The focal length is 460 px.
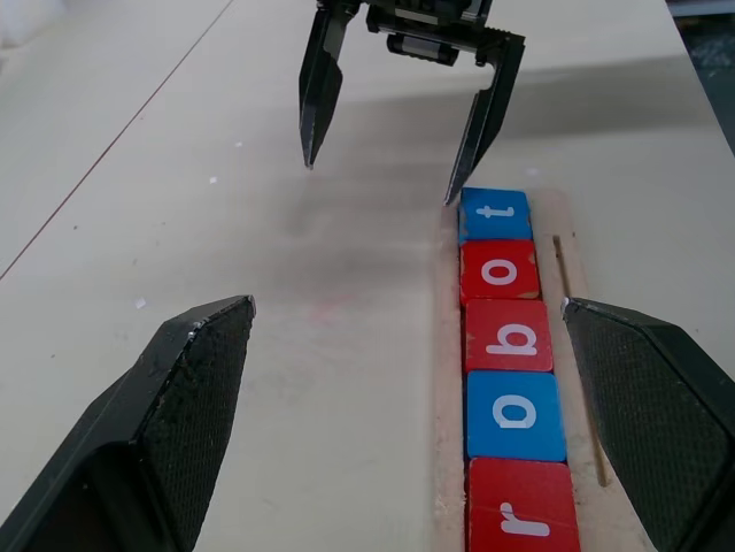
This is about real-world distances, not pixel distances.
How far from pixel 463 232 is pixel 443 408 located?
0.081m

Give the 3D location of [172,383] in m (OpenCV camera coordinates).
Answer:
(-0.028, 0.015, 0.065)

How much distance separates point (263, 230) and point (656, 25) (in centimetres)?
30.1

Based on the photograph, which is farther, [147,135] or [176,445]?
[147,135]

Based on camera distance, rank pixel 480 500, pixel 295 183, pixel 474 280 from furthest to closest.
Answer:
pixel 295 183, pixel 474 280, pixel 480 500

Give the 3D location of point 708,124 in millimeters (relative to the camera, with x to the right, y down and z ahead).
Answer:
(184, -84, 235)

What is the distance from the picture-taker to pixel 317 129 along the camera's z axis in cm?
21.6

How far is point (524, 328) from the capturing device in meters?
0.170

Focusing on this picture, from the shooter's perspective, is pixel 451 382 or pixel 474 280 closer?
pixel 451 382

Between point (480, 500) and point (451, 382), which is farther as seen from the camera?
point (451, 382)

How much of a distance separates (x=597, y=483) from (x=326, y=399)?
9.7 cm

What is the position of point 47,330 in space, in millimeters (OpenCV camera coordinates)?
(-155, 24, 219)

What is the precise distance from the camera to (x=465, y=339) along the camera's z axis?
17.5cm

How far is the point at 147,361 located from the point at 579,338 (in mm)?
85

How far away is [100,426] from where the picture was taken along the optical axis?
0.193ft

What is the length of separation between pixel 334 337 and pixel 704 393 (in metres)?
0.145

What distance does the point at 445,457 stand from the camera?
0.150 meters

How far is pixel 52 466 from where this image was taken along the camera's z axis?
5.5 centimetres

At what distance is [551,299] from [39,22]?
0.585 m

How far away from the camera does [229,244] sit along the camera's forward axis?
0.236 metres

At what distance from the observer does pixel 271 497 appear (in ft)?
0.511

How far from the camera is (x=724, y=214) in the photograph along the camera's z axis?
0.647ft

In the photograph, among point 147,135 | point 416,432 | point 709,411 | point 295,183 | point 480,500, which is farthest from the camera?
point 147,135
